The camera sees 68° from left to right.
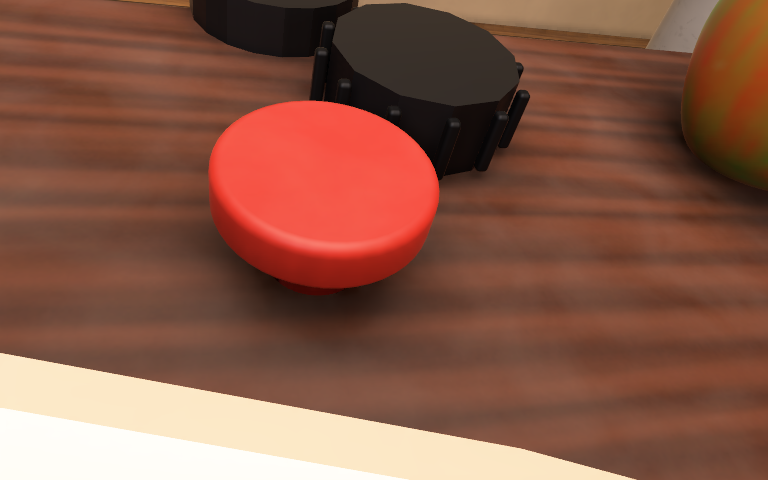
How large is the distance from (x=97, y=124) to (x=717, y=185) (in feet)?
1.022

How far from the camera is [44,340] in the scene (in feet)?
0.575

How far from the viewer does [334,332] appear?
0.198m

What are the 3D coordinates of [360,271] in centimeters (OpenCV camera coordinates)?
(-0.7, 0.9, 17.1)

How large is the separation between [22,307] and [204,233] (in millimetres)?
63

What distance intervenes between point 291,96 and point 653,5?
2.483 meters

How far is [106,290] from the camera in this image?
0.628ft

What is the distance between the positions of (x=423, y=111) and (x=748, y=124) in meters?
0.160

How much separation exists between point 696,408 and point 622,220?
0.316 ft

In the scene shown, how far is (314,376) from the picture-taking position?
18.5 centimetres

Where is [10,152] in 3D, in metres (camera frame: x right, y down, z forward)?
(-0.147, -0.034, 0.225)

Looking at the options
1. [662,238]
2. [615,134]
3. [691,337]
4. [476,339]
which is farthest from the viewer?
[615,134]

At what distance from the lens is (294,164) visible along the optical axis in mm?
183

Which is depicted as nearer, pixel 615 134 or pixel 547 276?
pixel 547 276

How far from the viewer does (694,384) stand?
8.42 inches

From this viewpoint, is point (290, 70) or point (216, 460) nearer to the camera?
point (216, 460)

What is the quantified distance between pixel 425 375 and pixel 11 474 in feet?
0.556

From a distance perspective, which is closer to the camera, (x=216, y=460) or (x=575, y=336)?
(x=216, y=460)

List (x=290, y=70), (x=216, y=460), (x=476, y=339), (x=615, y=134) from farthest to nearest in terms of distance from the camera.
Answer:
1. (x=615, y=134)
2. (x=290, y=70)
3. (x=476, y=339)
4. (x=216, y=460)

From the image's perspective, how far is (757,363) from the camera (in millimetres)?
227

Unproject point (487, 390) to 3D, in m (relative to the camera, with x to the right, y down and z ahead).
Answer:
(0.035, 0.051, 0.194)

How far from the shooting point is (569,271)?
0.793ft

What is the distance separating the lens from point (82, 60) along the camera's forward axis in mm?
274
